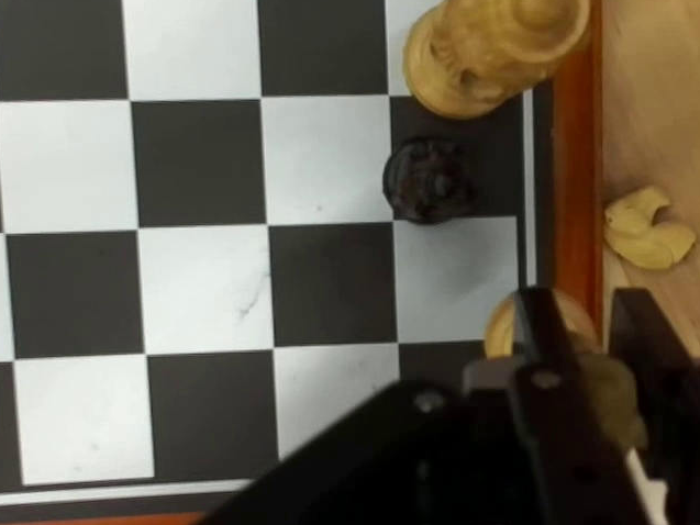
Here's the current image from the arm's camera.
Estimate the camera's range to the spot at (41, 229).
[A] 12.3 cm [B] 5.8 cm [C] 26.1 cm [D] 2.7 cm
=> [C] 26.1 cm
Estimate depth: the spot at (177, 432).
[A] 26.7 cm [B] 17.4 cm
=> [A] 26.7 cm
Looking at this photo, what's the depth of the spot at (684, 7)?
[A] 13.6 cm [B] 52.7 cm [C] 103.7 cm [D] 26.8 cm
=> [D] 26.8 cm
